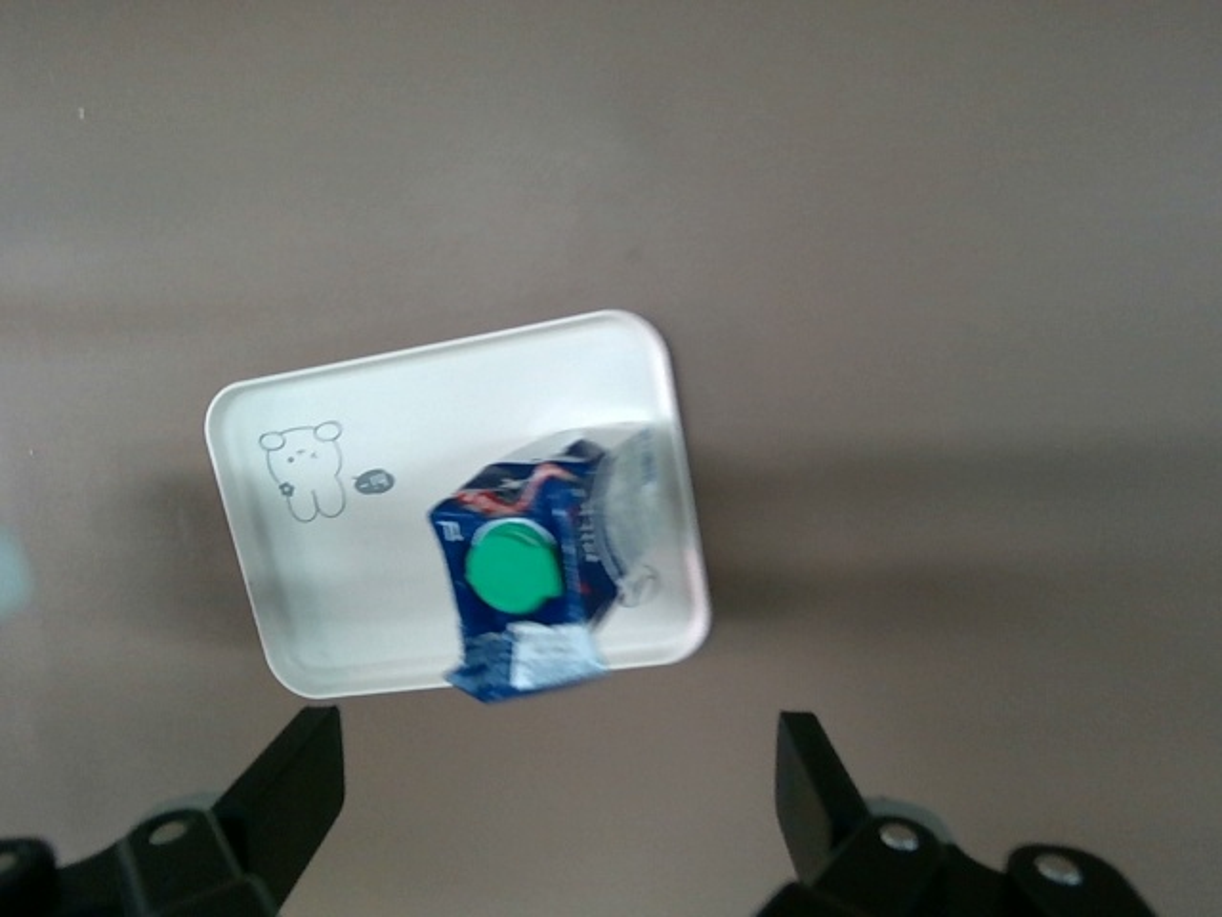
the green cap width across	1.4 inches
